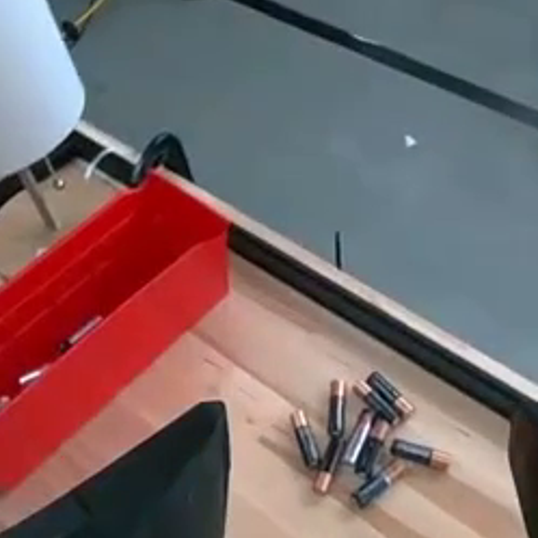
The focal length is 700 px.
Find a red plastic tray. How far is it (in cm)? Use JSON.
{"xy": [137, 264], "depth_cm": 67.3}
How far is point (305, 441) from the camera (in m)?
0.586
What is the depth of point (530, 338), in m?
1.656
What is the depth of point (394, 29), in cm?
242.5
